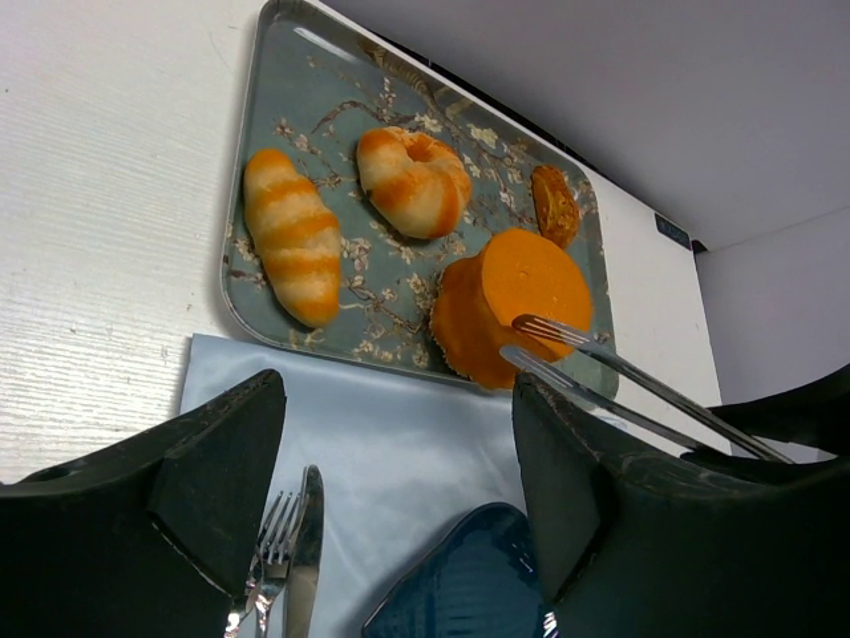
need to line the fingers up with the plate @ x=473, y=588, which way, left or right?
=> right
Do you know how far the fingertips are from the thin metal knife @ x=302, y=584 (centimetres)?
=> 23.9
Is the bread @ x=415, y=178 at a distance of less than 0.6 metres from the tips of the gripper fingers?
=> yes
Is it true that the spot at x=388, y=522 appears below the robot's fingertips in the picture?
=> yes
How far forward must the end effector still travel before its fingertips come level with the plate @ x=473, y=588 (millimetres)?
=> 13
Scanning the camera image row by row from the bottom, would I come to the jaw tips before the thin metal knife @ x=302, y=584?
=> no
